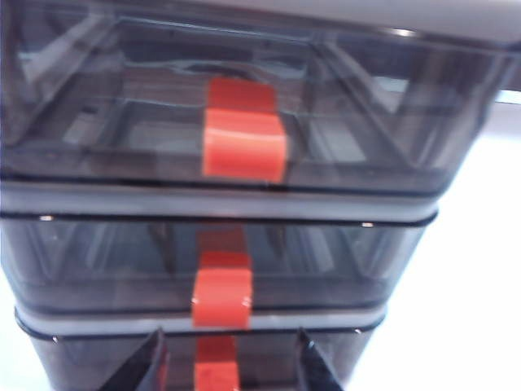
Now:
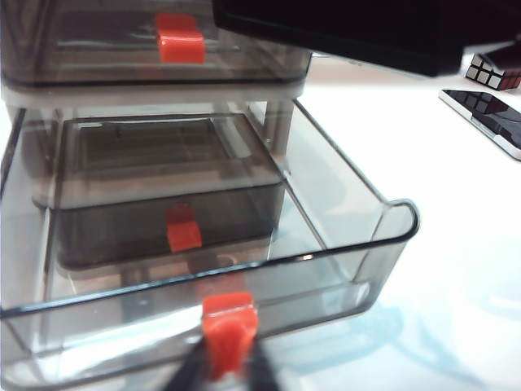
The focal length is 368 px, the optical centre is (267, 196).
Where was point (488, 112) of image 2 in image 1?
out of view
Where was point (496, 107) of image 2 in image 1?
out of view
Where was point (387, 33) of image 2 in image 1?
out of view
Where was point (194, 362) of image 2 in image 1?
on the gripper
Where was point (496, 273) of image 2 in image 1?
out of view
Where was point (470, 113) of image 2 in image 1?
out of view
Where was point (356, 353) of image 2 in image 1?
out of view
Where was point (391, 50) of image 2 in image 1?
moved
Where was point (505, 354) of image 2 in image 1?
out of view
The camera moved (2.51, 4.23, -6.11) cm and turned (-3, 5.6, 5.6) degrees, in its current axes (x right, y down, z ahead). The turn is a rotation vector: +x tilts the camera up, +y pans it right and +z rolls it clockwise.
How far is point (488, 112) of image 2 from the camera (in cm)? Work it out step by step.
Same point in image 1: out of view, so can't triangulate
Estimated depth ≈ 46.4 cm
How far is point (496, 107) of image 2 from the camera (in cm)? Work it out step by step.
Same point in image 1: out of view, so can't triangulate
Estimated depth ≈ 47.9 cm
